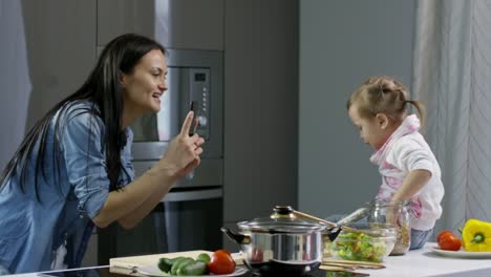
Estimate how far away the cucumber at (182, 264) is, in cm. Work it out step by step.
Edge pixels: (171, 274), (191, 257)
Physical span ≈ 5.2 cm
Span in the image = √((191 - 171)² + (274 - 257)²) = 26 px
Focal length ≈ 930 px
Depth = focal length × physical span / span in the image = 930 × 5.2 / 26 = 186.0 cm
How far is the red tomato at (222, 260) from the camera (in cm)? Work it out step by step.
Edge pixels: (208, 265), (236, 265)
Physical span ≈ 5.6 cm
Span in the image = 236 - 208 = 28 px
Depth = focal length × physical span / span in the image = 930 × 5.6 / 28 = 186.0 cm
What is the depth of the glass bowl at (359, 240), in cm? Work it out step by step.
Edge pixels: (331, 242), (393, 247)
Physical span ≈ 15.0 cm
Span in the image = √((393 - 331)² + (247 - 242)²) = 62 px
Depth = focal length × physical span / span in the image = 930 × 15.0 / 62 = 225.0 cm
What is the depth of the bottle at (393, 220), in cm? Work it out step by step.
Edge pixels: (391, 204), (391, 255)
Physical span ≈ 13.0 cm
Span in the image = 255 - 204 = 51 px
Depth = focal length × physical span / span in the image = 930 × 13.0 / 51 = 237.1 cm
